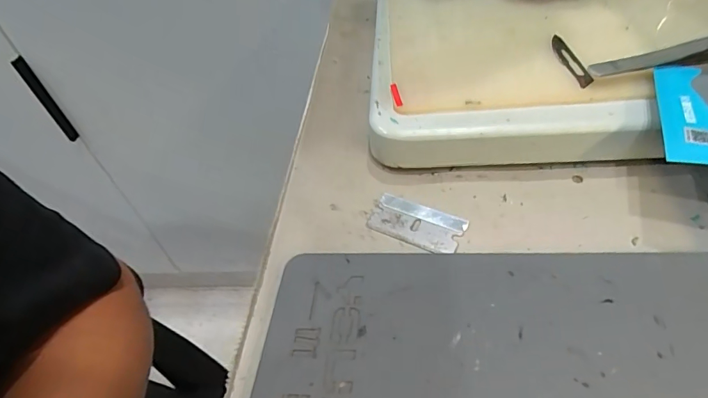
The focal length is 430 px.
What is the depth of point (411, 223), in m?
0.177
